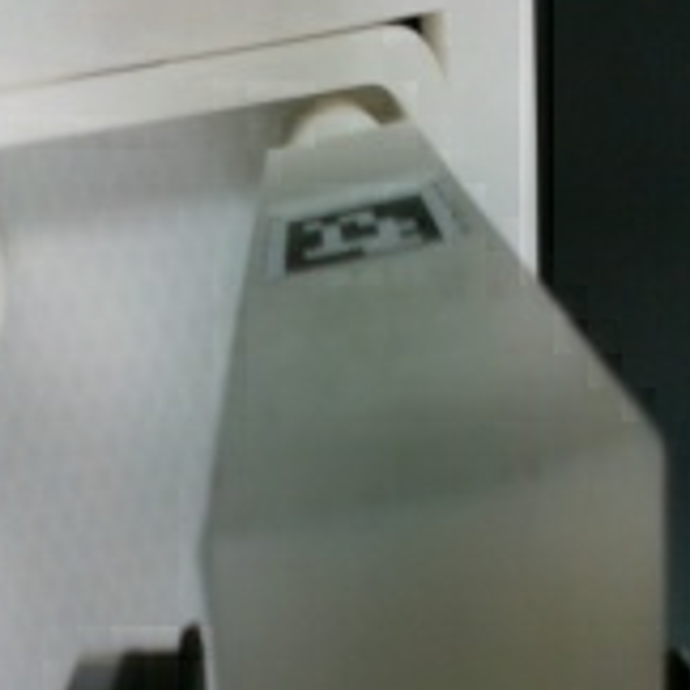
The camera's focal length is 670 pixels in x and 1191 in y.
Input: What distance is the spot at <36, 560> from the camera at?
(1) 327 mm
(2) 190 mm
Output: 2
Input: Check if the spot at <683, 483> is closer to camera than the spot at <151, 53>.
(1) No
(2) Yes
Output: 1
Input: Can you tell how far the spot at <428, 48> is from the camera?
(1) 71 mm
(2) 152 mm
Output: 2
Input: Work out how far the spot at <215, 36> is from the camera's viewpoint.
(1) 207 mm
(2) 148 mm
Output: 2
